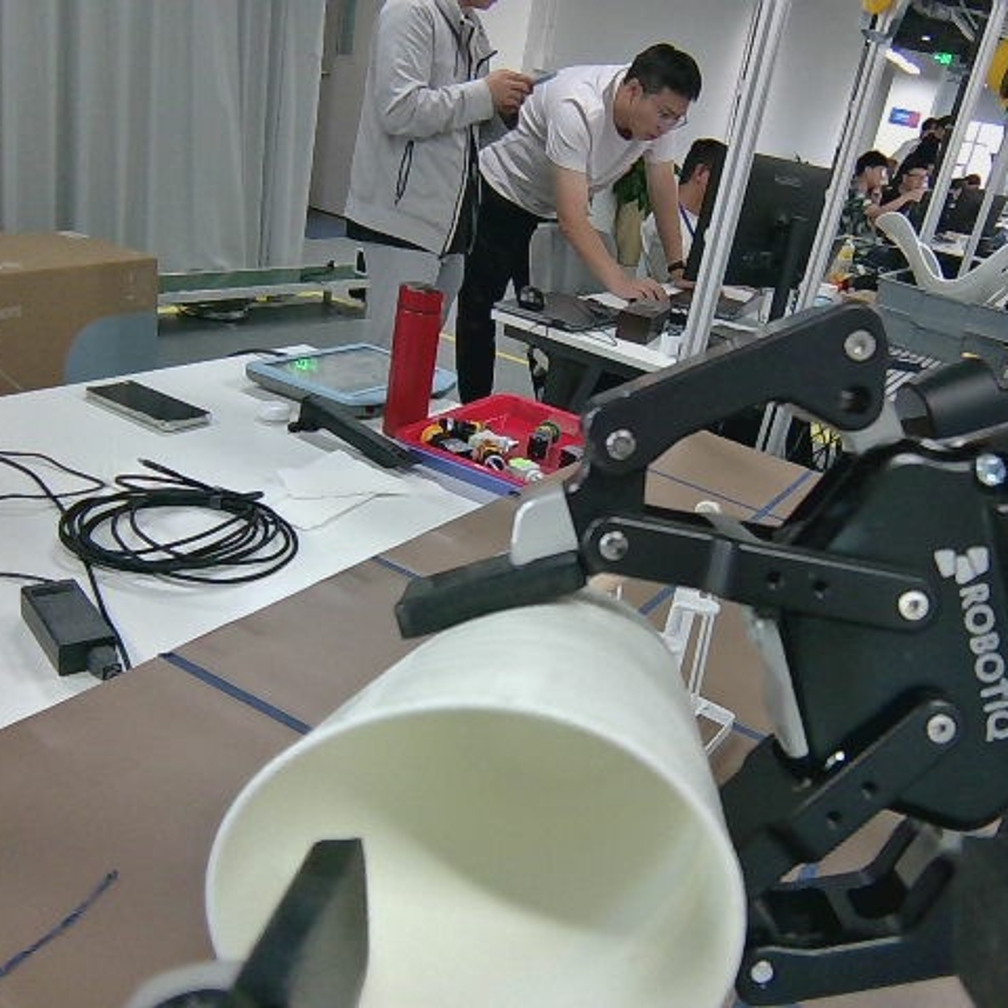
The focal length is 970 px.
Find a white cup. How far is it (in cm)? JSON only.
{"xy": [517, 775], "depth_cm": 18.0}
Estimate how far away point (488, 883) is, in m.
0.18
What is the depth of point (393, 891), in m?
0.17
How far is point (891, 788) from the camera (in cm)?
18.9
